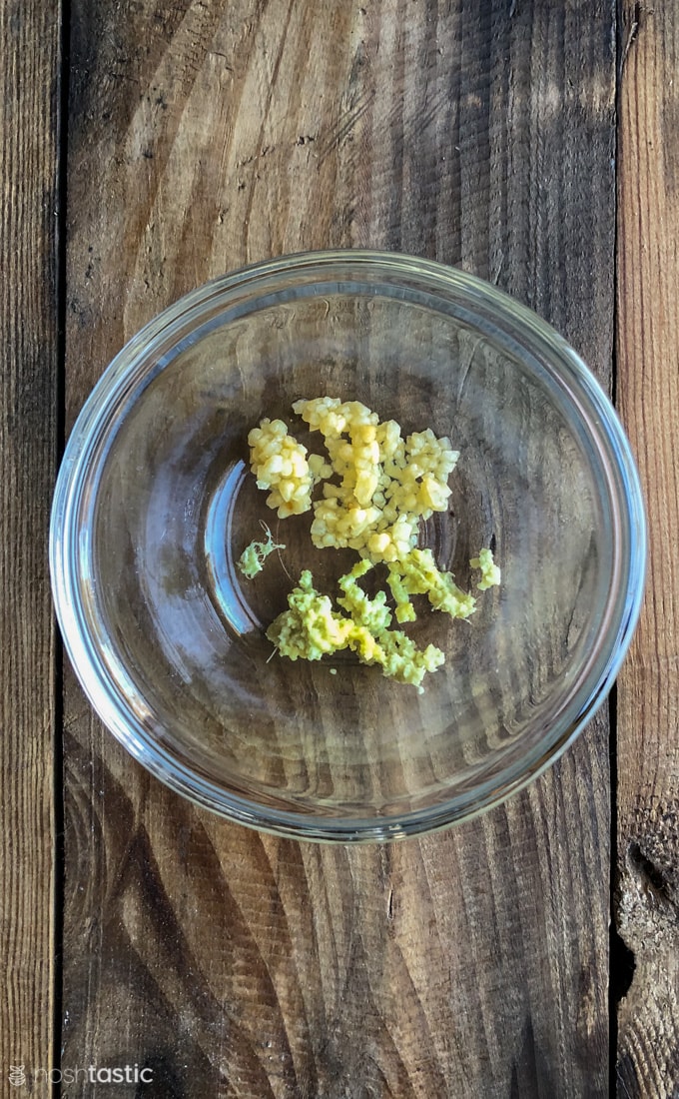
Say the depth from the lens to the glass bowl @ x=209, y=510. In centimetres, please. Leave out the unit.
32.6
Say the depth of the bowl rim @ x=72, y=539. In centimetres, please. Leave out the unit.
31.1
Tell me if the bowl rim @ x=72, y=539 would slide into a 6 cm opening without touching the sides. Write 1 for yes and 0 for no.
0
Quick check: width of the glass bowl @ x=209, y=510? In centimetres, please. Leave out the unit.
15.1
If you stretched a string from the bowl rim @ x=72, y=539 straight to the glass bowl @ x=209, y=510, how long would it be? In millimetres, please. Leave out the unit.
37
